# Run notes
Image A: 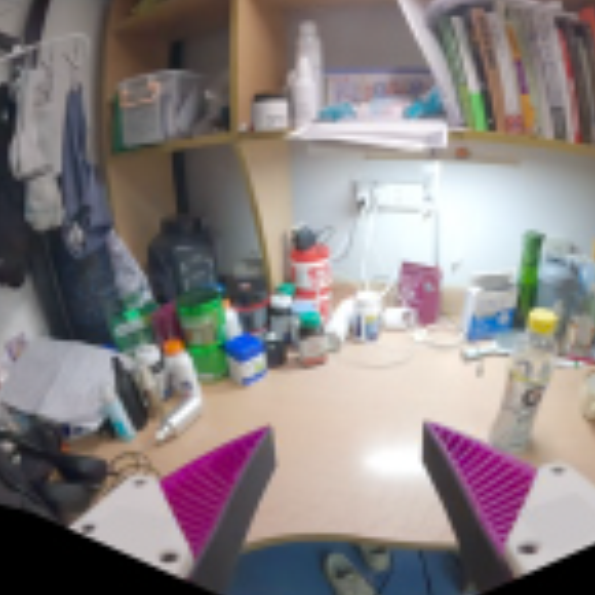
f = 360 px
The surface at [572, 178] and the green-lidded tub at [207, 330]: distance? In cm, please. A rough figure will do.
They're about 100 cm apart.
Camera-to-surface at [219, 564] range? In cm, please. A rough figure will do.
Around 8 cm.
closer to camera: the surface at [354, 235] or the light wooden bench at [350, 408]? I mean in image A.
The light wooden bench at [350, 408], I think.
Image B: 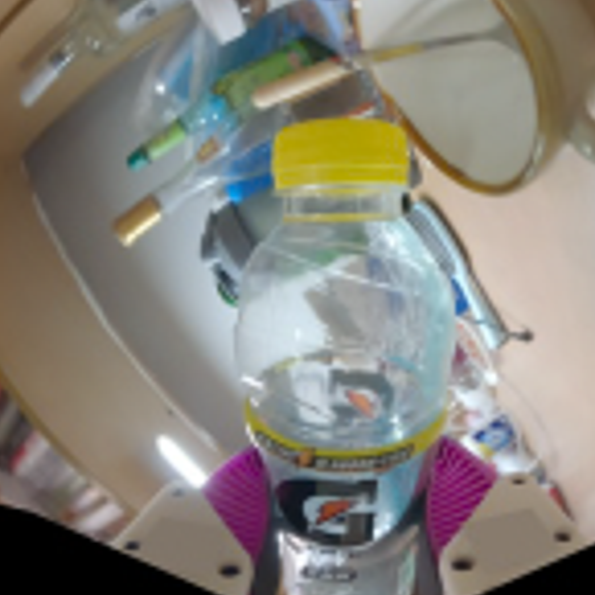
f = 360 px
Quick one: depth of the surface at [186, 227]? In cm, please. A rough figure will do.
59 cm.
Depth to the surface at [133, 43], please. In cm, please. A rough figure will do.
The camera is 42 cm from the surface at [133, 43].
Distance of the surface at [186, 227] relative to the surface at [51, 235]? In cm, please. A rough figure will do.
I get 26 cm.
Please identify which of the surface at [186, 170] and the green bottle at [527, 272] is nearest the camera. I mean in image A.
Should be the green bottle at [527, 272].
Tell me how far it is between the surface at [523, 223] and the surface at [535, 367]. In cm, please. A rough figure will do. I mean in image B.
Close to 17 cm.
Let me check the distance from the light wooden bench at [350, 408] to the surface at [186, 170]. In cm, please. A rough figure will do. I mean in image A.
roughly 91 cm
